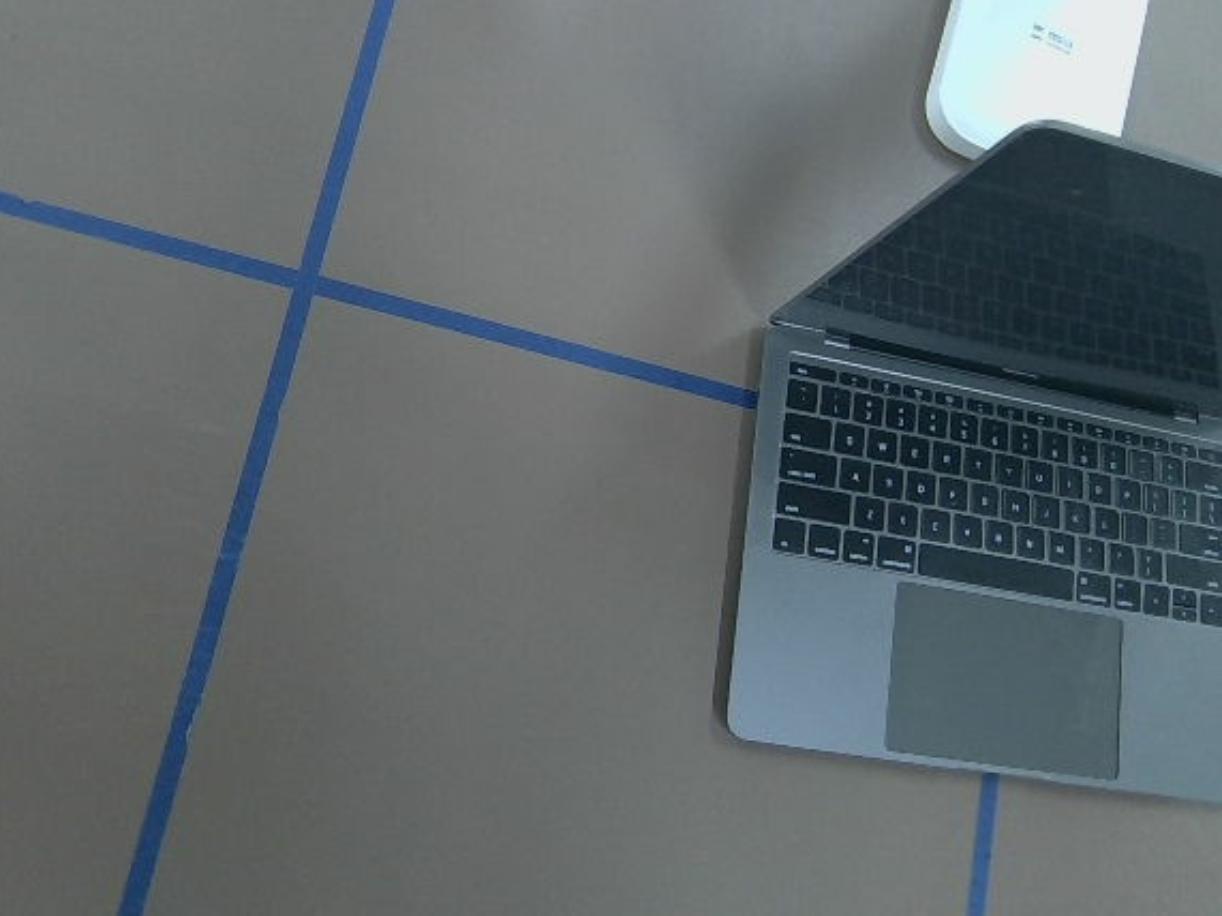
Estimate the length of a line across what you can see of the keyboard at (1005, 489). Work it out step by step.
Real span ~ 10.4 cm
Opposite edges: (989, 586), (1020, 405)
Span in the image = sqrt((1020 - 989)**2 + (586 - 405)**2) = 184 px
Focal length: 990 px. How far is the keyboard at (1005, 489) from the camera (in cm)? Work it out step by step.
Distance = focal length * real span / span in the image = 990 * 10.4 / 184 = 56.0 cm
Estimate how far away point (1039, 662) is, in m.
0.529
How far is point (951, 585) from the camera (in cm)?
52.7
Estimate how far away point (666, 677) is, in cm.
49.3
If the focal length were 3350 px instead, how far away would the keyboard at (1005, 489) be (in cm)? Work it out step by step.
Distance = focal length * real span / span in the image = 3350 * 10.4 / 184 = 189.3 cm
